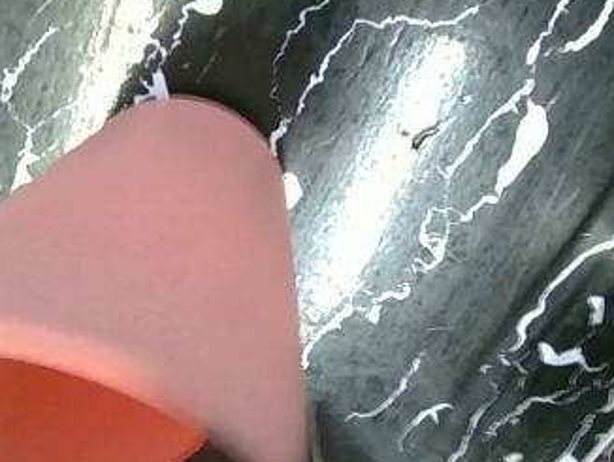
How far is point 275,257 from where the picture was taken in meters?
0.148

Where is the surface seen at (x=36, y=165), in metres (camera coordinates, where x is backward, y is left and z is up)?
(-0.221, 0.081, 0.019)

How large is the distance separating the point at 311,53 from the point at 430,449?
5.90 inches

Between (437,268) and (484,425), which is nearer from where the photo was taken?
(437,268)

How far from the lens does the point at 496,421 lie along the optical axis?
0.261 meters

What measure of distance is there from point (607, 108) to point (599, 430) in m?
0.121

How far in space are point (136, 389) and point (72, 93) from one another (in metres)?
0.145

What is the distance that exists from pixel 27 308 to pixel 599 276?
19.4 cm

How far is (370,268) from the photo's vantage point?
235 millimetres

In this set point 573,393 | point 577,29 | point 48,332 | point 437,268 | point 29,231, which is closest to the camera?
point 48,332

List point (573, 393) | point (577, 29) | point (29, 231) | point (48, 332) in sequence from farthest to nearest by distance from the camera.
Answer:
point (573, 393), point (577, 29), point (29, 231), point (48, 332)

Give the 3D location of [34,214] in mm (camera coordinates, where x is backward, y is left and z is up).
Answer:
(-119, 44, 3)

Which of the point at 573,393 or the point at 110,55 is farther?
the point at 573,393

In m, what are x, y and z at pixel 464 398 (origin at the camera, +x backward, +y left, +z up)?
(-0.257, -0.056, -0.060)

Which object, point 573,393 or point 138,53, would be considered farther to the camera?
point 573,393

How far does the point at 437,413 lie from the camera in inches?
10.25

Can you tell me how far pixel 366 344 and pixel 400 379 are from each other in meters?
0.019

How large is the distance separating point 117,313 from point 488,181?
15.3cm

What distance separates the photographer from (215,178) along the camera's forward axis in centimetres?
15.6

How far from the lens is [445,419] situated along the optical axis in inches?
10.27

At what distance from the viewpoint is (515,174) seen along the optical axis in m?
0.221

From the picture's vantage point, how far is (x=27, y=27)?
205 millimetres

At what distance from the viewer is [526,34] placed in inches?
8.03
